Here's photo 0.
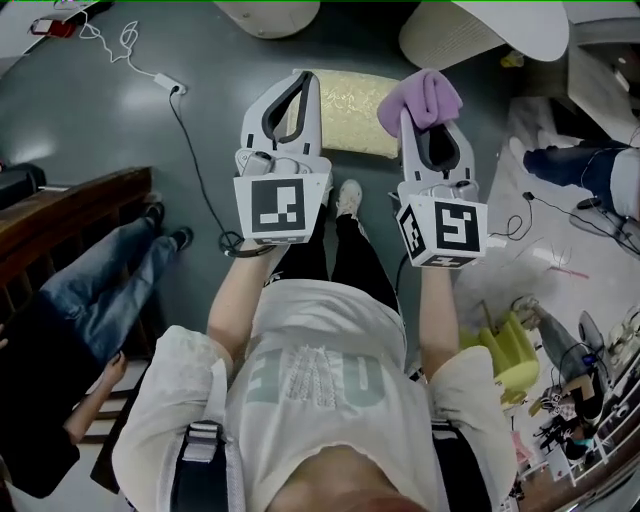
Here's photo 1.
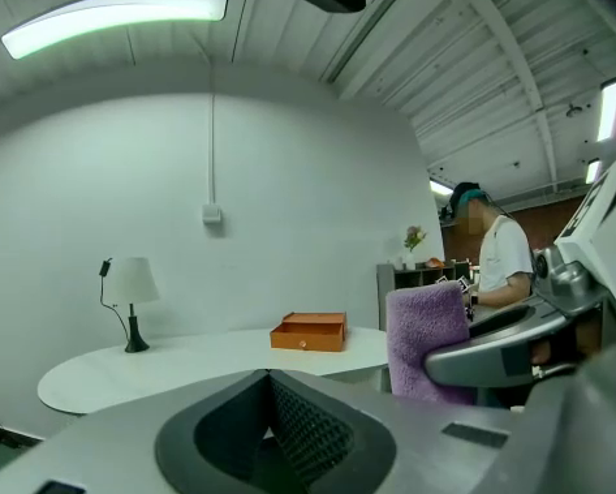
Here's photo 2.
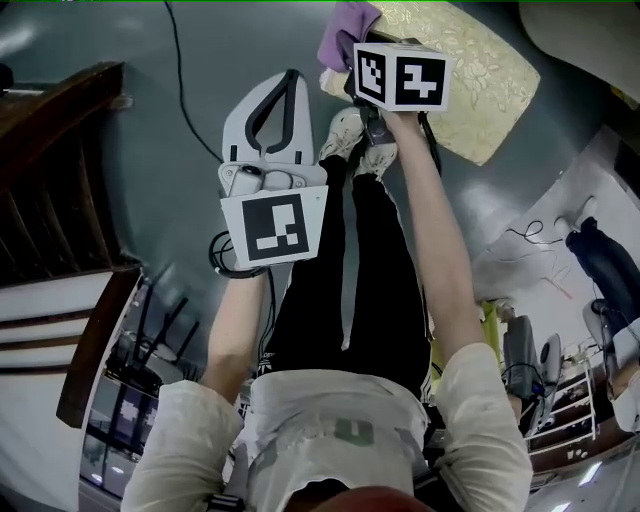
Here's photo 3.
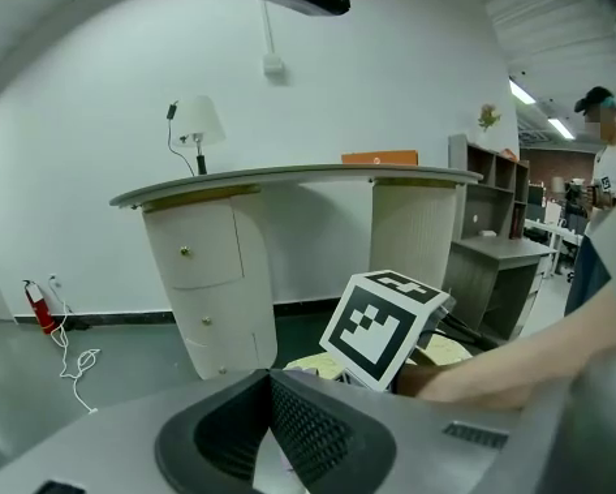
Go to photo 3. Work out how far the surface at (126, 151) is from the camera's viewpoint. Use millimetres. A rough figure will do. The depth is 712 mm.
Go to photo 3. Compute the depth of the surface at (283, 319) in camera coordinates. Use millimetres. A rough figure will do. Close to 1084 mm.
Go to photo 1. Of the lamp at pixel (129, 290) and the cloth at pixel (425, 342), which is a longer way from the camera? The lamp sits farther back.
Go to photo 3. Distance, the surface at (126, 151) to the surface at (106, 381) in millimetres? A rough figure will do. Best guess: 1179 mm.
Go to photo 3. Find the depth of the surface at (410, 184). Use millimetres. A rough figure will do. The depth is 554 mm.
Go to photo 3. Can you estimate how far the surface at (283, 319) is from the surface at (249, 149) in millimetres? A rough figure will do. Approximately 926 mm.
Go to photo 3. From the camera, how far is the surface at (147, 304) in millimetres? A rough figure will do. Roughly 928 mm from the viewpoint.
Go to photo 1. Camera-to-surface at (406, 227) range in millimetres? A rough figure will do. Depth: 1527 mm.
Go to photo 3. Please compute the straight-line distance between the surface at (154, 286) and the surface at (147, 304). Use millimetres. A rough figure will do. It's about 155 mm.
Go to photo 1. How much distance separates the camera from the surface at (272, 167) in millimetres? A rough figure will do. That's 1091 mm.
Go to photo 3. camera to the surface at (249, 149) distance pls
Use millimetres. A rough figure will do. I'd estimate 871 mm.
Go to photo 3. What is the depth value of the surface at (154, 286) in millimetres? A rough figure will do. Depth: 915 mm.
